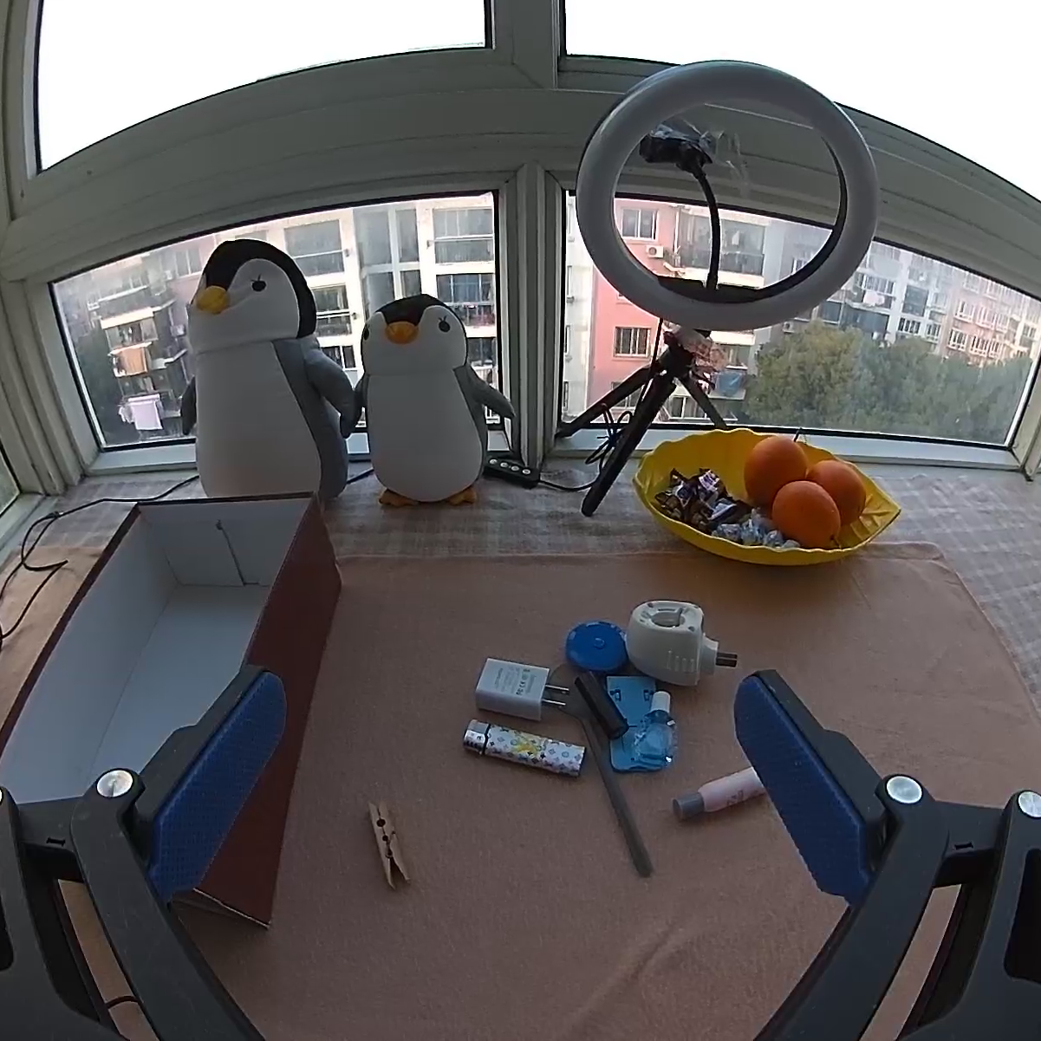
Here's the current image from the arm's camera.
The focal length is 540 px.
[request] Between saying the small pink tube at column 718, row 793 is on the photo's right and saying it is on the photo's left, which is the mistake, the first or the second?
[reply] the second
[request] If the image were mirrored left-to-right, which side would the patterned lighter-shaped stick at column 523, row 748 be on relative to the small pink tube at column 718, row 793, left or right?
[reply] right
